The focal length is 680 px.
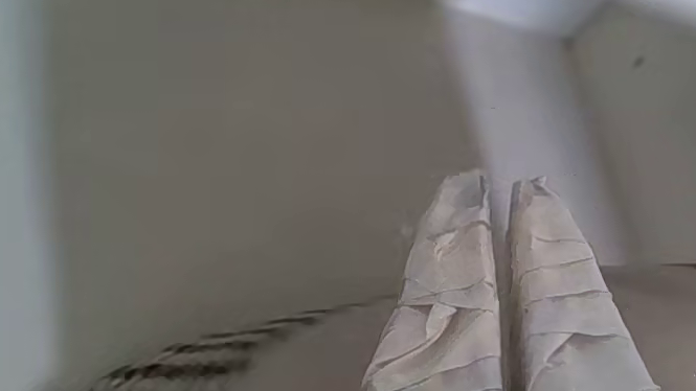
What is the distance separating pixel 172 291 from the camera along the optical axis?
1.781ft

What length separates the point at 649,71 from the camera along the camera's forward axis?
0.791 m

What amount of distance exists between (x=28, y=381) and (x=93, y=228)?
121 millimetres

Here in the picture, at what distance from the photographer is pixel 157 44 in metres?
0.637

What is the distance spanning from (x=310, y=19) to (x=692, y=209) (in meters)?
0.454

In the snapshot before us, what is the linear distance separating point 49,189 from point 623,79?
0.654 meters

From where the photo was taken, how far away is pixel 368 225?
2.137ft

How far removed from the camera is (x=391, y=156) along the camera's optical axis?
2.286 ft

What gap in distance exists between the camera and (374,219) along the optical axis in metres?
0.657

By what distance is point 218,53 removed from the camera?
0.661m

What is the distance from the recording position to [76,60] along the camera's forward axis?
1.962 feet

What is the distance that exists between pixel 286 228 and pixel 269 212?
20 millimetres

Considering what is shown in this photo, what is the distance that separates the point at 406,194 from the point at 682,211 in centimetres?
30.9

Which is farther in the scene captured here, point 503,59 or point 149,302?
point 503,59

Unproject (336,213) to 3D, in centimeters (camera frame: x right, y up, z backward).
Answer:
(-0.9, -1.7, -64.0)

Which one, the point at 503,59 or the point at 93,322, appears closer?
the point at 93,322

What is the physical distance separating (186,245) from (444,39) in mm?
405

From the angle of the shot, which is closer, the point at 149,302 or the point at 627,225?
the point at 149,302

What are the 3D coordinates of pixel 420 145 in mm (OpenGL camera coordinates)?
(78, 52, -723)

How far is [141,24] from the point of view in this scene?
0.639m

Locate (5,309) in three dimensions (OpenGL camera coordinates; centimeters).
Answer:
(-23.2, -7.9, -48.9)
